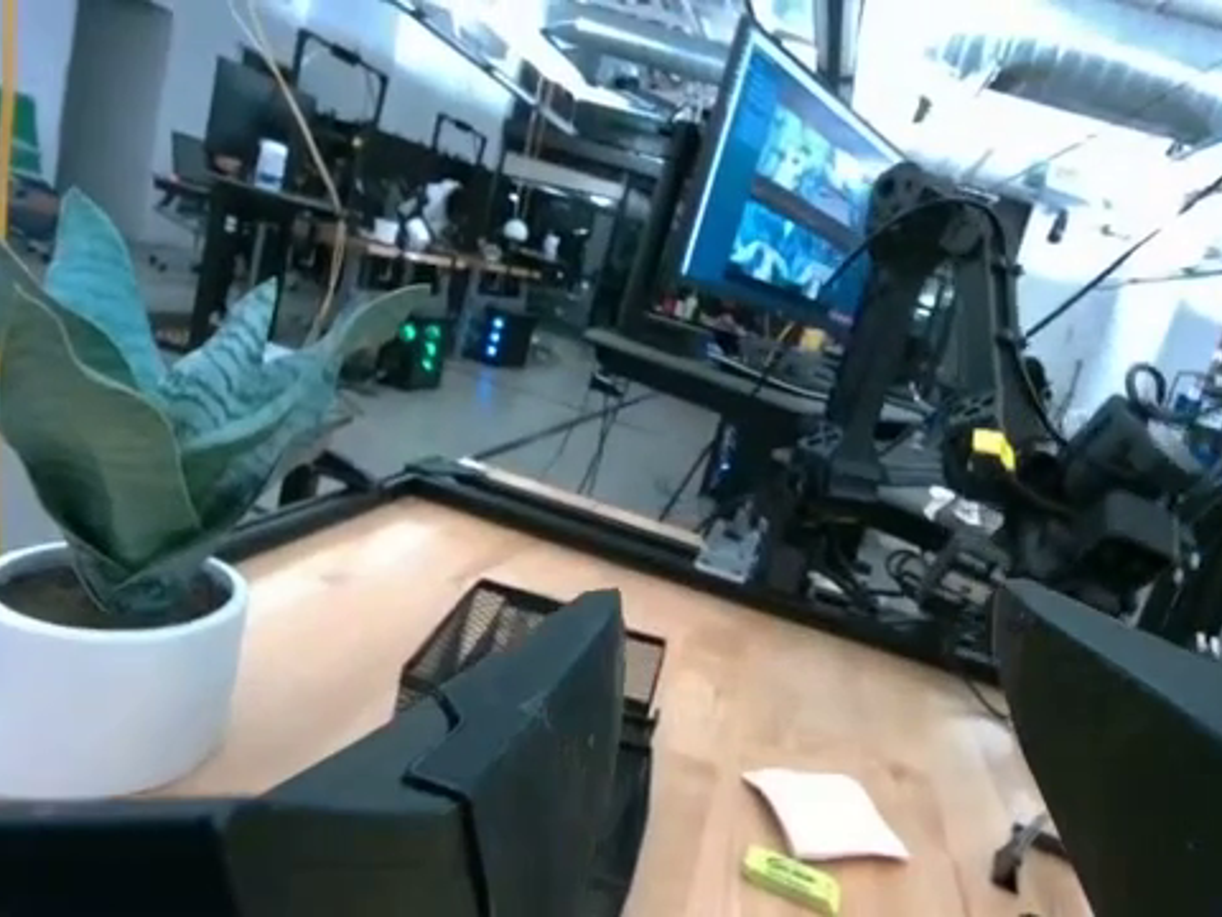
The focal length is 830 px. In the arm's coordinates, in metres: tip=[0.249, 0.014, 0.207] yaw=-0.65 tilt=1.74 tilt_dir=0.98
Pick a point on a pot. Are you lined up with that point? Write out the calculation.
Pot: pixel (85, 709)
Where the gripper would land if lowered vertically: below the picture
Offset right in the picture ≈ -0.220 m
Offset up in the picture ≈ 0.190 m
Picture right, in the arm's axes = (cos(yaw), sin(yaw)) = (cos(-0.65), sin(-0.65)) = (0.796, -0.605)
Picture up, in the arm's axes = (-sin(yaw), cos(yaw)) = (0.605, 0.796)
Move = offset right × picture right + offset up × picture up = -0.220 × (0.796, -0.605) + 0.190 × (0.605, 0.796) = (-0.060, 0.284) m
New position = tip + move = (0.249, 0.014) + (-0.060, 0.284) = (0.189, 0.298) m
Distance to move = √((-0.060)² + 0.284²) = 0.290 m
Lined up (within 0.02 m)? 0.290 ≥ 0.02, so no
